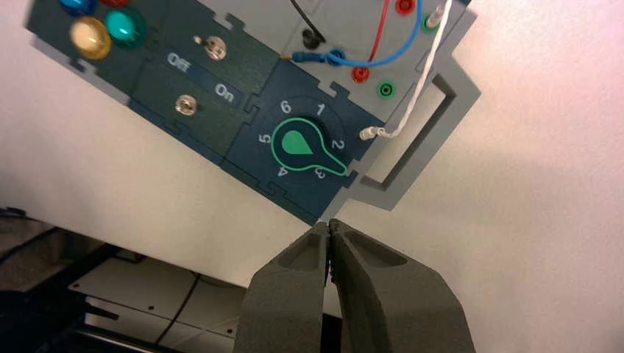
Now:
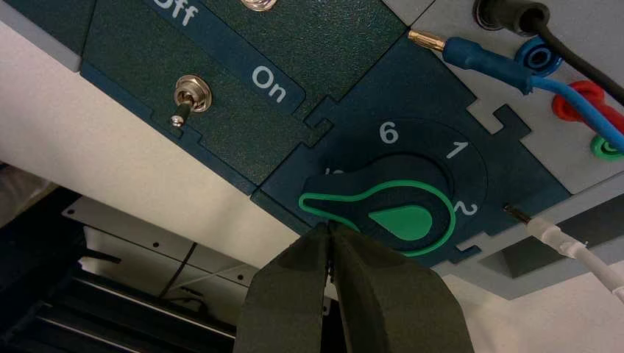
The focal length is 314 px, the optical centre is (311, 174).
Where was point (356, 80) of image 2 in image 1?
[264, 83]
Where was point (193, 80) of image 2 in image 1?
[187, 96]
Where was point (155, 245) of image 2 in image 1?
[150, 308]
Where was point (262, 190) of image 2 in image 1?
[227, 159]
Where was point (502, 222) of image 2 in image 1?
[360, 149]
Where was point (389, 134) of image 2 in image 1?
[286, 108]
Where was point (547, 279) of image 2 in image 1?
[401, 185]
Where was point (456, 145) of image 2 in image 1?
[319, 107]
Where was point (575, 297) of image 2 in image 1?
[484, 253]
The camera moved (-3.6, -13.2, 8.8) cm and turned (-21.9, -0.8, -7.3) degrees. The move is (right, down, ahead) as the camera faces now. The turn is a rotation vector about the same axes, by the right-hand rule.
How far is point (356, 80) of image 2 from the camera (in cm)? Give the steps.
In image 1: (264, 83)
Lens distortion: small
Without the rotation = (264, 83) rotated by (21.9, 0.8, 7.3) degrees = (282, -78)
Disparity in y = -78 − 80 = -158 px
Pixels from centre = -78 − 174 = -252 px
Depth = (focal length × move down − pixels from centre × move ahead) ÷ disparity = (314 × (-13.2) − (-252) × 8.8) ÷ (-158) = (-4144.8 − (-2217.6)) ÷ (-158) = -1927.2 ÷ (-158) = 12.2 cm
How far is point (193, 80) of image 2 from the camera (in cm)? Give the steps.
In image 1: (187, 96)
Lens distortion: small
Without the rotation = (187, 96) rotated by (21.9, 0.8, 7.3) degrees = (189, -71)
Disparity in y = -71 − 80 = -151 px
Pixels from centre = -71 − 174 = -245 px
Depth = (focal length × move down − pixels from centre × move ahead) ÷ disparity = (314 × (-13.2) − (-245) × 8.8) ÷ (-151) = (-4144.8 − (-2156)) ÷ (-151) = -1988.8 ÷ (-151) = 13.2 cm
